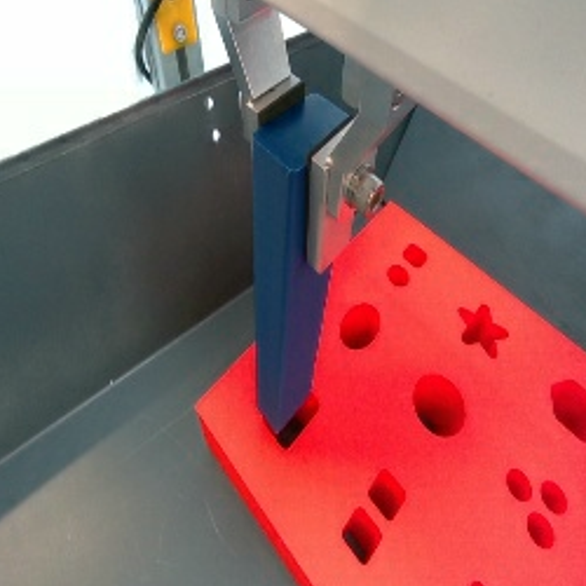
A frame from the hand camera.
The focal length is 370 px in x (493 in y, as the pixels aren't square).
**Where along the depth axis is point (498, 99), counting from the camera (meters)?**
about 0.066 meters

**If I'm looking through this camera, how far away is point (352, 498) (meters)?**
about 0.222 meters

**I want to know how far point (495, 298) is from point (498, 99). Answer in meters.**
about 0.266 meters

**In three-dimensional space, how far apart are point (76, 301) and point (411, 280) (meters)?**
about 0.262 meters

**For the log: distance between point (228, 176) and point (92, 73) (meters)?**
about 0.136 meters

**Would you say point (495, 298) sits under 0.1 meters away from the camera?**
no

